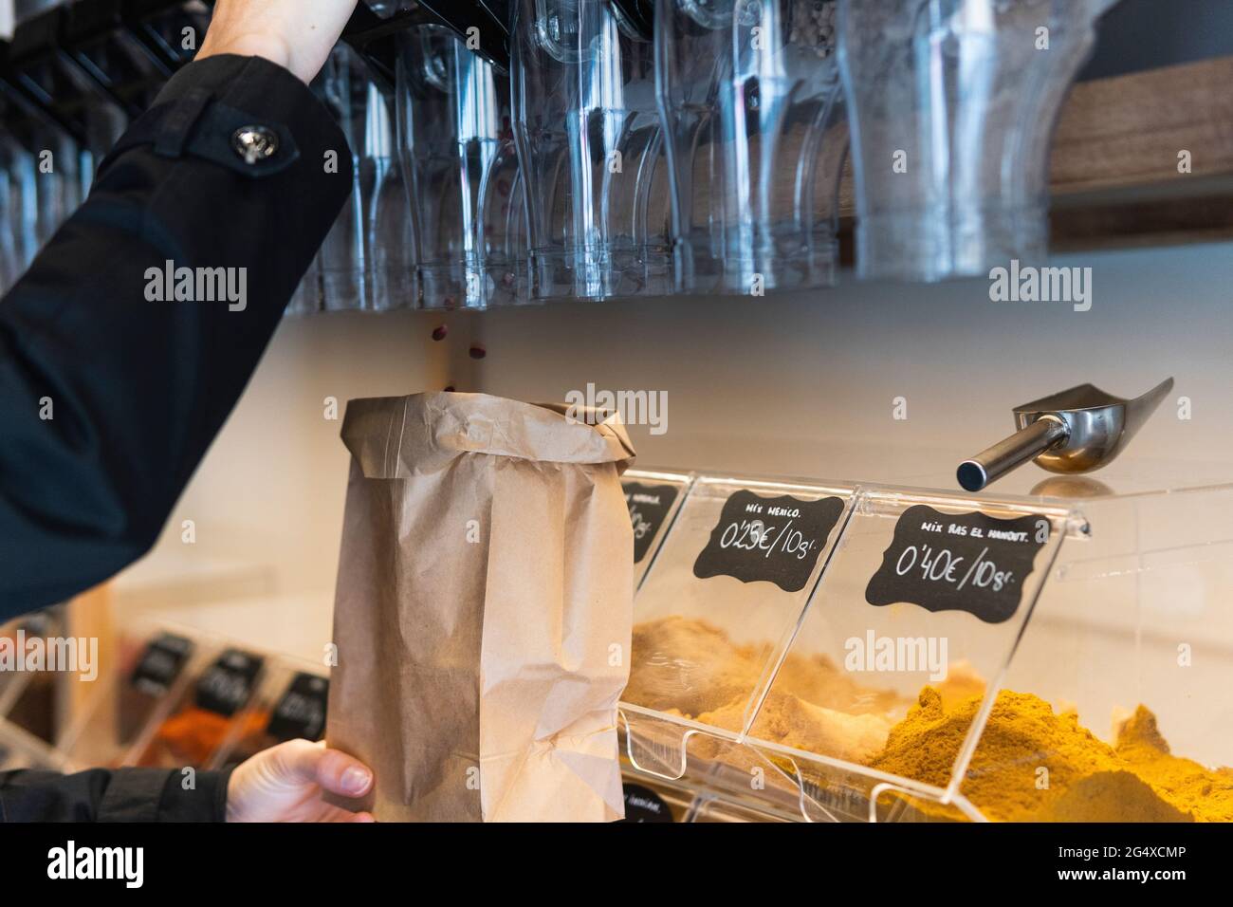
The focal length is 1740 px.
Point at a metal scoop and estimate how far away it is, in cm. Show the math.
Location: (1065, 434)
Endpoints: (957, 474), (1171, 388)
Size in pixels = √((1171 − 957)² + (474 − 388)²) = 231 px
Actual size ≈ 15.7 cm
Depth = focal length × actual size / size in pixels = 1740 × 15.7 / 231 = 118.3 cm
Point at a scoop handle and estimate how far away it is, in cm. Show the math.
Location: (1011, 452)
Endpoints: (960, 483), (1064, 422)
Size in pixels = √((1064 − 960)² + (483 − 422)²) = 121 px
Actual size ≈ 7.6 cm
Depth = focal length × actual size / size in pixels = 1740 × 7.6 / 121 = 109.3 cm
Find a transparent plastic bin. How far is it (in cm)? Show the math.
Location: (726, 601)
Endpoints: (635, 764), (790, 483)
Size in pixels = √((790 − 635)² + (764 − 483)²) = 321 px
Actual size ≈ 22.5 cm
Depth = focal length × actual size / size in pixels = 1740 × 22.5 / 321 = 122.0 cm
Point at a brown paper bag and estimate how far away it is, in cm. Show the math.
Location: (482, 608)
Endpoints: (475, 394), (489, 820)
Size in pixels = √((489 − 475)² + (820 − 394)²) = 426 px
Actual size ≈ 27.3 cm
Depth = focal length × actual size / size in pixels = 1740 × 27.3 / 426 = 111.5 cm
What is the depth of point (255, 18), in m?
1.035
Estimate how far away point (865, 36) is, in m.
0.932
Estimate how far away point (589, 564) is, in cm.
112.2
